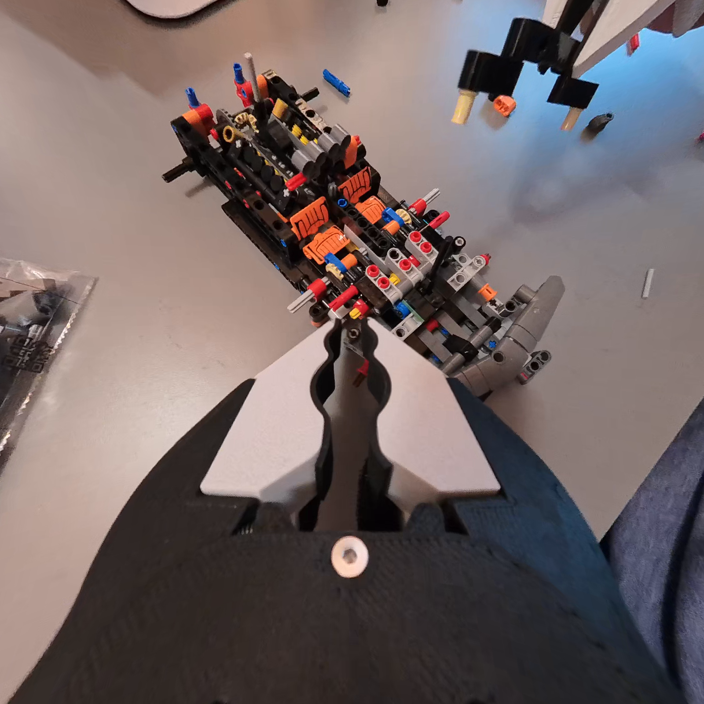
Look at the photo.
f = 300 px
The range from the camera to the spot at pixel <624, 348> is 0.196 metres.
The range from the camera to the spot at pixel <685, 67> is 0.261 metres.
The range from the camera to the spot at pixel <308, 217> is 0.159 metres.
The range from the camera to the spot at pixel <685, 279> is 0.212 metres.
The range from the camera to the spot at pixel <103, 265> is 0.174 metres.
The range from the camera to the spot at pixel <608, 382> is 0.189 metres.
